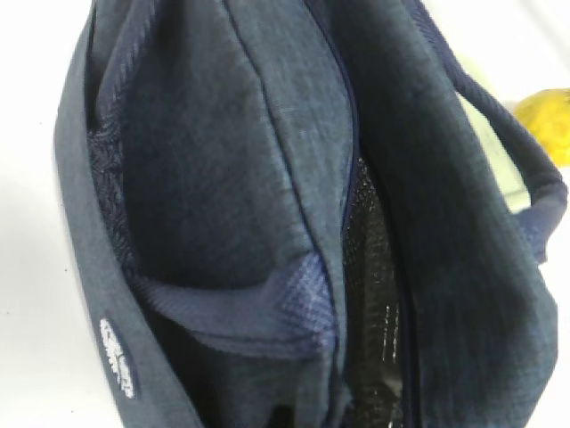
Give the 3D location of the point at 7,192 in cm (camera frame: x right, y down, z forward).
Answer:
(-16.8, -0.6, 26.5)

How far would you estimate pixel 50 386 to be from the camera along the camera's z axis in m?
0.254

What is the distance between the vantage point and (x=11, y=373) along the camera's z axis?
0.821 feet

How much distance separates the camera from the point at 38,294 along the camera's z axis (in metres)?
0.260

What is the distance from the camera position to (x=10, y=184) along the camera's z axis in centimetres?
26.6

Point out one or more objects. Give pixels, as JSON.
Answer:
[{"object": "bag", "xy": [223, 160]}]

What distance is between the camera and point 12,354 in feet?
0.827

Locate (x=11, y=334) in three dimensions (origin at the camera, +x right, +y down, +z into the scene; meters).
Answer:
(-0.159, 0.076, 0.253)

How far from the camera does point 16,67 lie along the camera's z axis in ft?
0.908

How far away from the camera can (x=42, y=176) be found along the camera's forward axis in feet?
0.888

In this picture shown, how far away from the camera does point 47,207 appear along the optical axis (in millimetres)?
269
